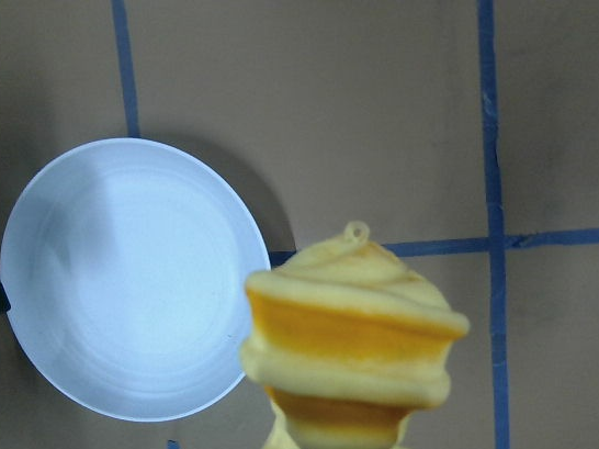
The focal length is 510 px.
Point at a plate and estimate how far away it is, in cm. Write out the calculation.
Location: (132, 247)
Edges: (98, 412), (161, 144)
Span in pixels = √((161 - 98)² + (412 - 144)²) = 275 px
Physical span ≈ 19.8 cm
Distance = focal length · physical span / span in pixels = 510 · 19.8 / 275 = 36.7 cm
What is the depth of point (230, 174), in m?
0.360
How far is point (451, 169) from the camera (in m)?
0.340
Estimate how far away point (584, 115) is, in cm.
32.4
